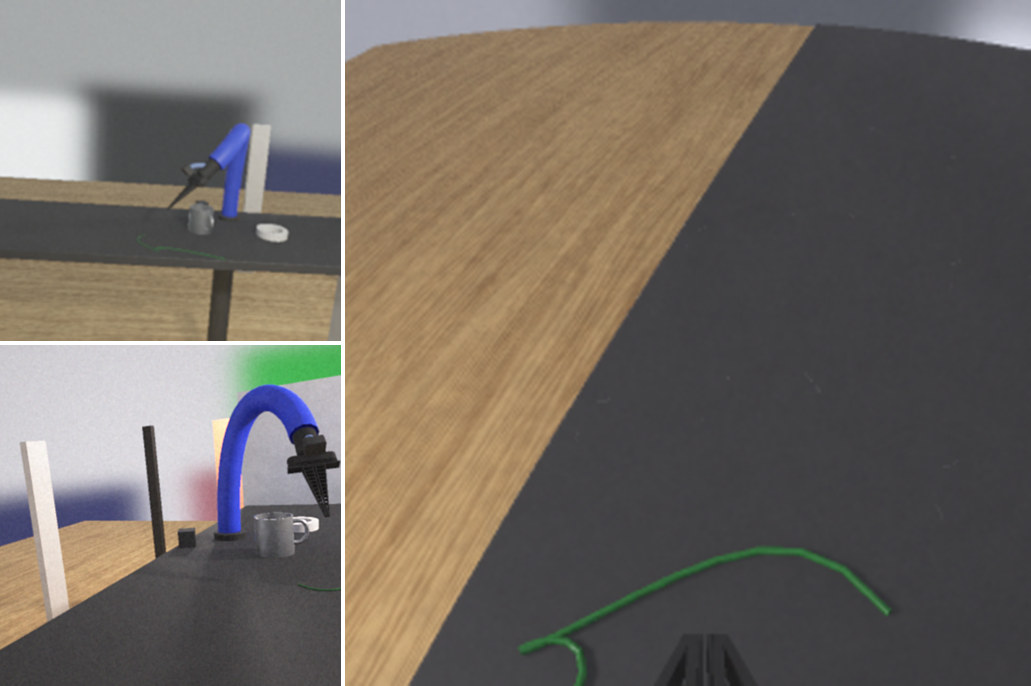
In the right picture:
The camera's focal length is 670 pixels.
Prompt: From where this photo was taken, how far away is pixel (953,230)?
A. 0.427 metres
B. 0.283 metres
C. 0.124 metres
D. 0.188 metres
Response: A.

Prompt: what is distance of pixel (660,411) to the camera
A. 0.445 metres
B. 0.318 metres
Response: B.

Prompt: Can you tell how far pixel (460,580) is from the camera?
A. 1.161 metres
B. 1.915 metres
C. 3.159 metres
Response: A.

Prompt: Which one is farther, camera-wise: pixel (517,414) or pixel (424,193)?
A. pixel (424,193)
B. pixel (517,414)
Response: A.

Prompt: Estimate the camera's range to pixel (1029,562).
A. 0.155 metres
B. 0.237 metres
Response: B.

